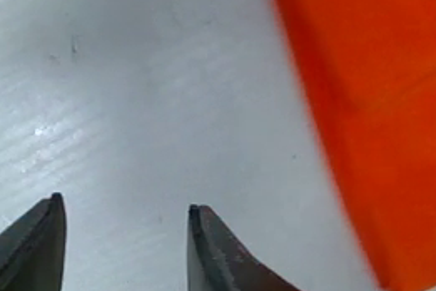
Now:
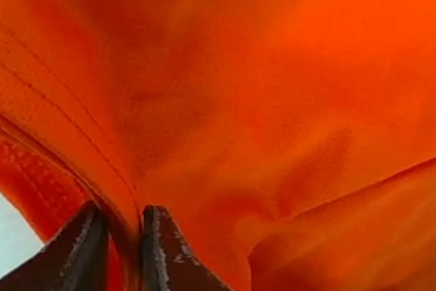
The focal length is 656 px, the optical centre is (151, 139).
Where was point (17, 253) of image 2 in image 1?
[189, 84]
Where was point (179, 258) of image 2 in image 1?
on the gripper
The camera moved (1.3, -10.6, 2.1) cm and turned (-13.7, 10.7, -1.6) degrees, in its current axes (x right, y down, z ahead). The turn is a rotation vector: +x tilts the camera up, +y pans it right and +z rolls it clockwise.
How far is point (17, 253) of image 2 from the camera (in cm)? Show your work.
Match in image 1: (189, 84)
Lens distortion: small
Corrected for the turn = (189, 84) rotated by (13.7, -10.7, 1.6) degrees = (68, -82)
Shift in y = -82 - 253 = -335 px
Pixels from centre = -82 - 139 = -221 px
Depth = (focal length * move down - pixels from centre * move ahead) / shift = (656 * (-10.6) - (-221) * 2.1) / (-335) = (-6953.6 - (-464.1)) / (-335) = -6489.5 / (-335) = 19.4 cm
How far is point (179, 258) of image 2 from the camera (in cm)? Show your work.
Match in image 1: it moves with the camera, so can't triangulate
Estimated depth ≈ 10.7 cm
